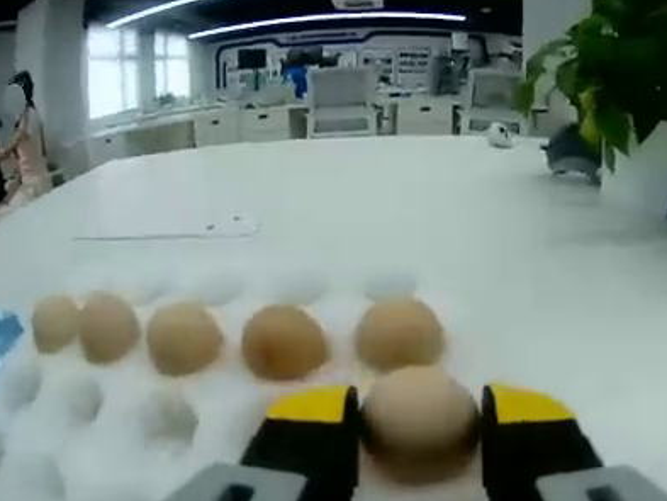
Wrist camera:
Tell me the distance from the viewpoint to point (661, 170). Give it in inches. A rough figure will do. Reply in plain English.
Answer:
Measured from the camera, point (661, 170) is 11 in away.
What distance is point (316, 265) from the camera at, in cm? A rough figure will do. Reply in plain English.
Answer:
Point (316, 265) sits 30 cm from the camera.
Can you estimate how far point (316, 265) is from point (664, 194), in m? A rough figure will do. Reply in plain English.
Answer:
Point (664, 194) and point (316, 265) sit about 0.42 m from each other.
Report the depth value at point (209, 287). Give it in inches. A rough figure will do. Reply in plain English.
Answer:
Along the camera's viewing axis, point (209, 287) is 11 in out.
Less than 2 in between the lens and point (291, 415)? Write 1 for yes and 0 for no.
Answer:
0
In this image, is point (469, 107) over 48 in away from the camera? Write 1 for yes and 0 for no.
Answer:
1
